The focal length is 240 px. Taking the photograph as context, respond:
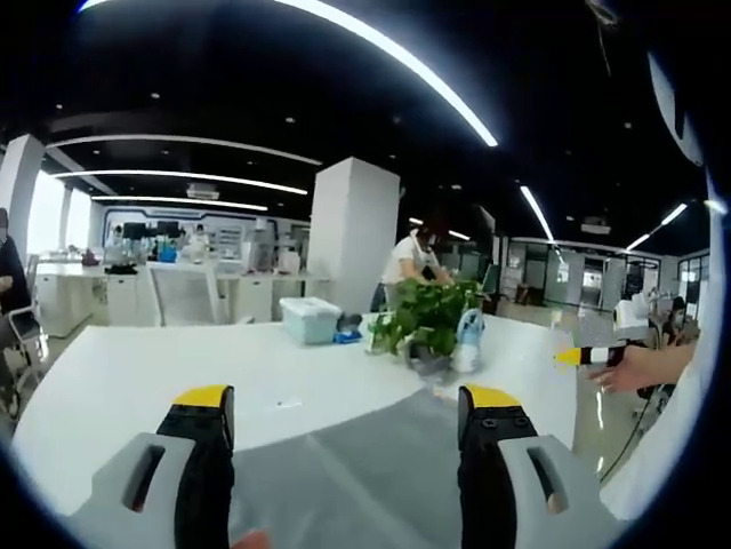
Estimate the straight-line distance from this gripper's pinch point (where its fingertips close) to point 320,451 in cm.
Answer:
33.3

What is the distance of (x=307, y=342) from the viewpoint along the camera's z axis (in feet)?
2.804

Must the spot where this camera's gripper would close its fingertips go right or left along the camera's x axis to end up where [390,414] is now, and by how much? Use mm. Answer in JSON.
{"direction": "right", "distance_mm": 79}

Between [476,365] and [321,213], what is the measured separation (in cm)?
375.6

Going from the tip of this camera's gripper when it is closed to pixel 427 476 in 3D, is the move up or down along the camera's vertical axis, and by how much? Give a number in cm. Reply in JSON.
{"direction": "down", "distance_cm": 27.1}

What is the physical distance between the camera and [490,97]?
172.0cm

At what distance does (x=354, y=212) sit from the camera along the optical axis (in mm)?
3578

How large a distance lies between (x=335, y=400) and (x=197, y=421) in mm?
508

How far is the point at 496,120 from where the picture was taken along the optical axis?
206.9cm

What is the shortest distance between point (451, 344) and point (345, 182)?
11.094ft

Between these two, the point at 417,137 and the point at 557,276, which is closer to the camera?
the point at 417,137

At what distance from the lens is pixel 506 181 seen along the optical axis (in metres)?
3.447

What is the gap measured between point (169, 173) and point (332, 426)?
5.607 meters

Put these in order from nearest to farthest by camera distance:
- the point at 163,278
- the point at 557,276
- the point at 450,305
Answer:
the point at 450,305 < the point at 163,278 < the point at 557,276

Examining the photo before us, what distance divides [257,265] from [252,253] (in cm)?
20.6

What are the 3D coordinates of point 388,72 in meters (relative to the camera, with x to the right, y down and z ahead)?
(0.330, -2.023, 1.734)

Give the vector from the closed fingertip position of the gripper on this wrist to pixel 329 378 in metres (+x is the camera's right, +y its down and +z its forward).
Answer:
(-0.070, 0.227, 0.507)

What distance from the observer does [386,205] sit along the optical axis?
3.940 metres

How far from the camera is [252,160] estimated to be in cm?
388.4

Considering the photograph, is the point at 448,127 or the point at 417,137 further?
the point at 417,137

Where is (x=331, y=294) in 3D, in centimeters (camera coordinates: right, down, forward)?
(-36.0, 25.2, 365.5)

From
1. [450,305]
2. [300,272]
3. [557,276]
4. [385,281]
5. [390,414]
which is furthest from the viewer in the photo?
[557,276]

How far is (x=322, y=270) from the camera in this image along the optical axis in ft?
12.786

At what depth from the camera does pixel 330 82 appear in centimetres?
194.3

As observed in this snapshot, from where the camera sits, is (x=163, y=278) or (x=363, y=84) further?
(x=363, y=84)

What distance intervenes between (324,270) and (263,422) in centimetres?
346.9

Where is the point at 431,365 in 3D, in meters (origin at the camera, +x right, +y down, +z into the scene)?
(0.211, 0.244, 0.623)
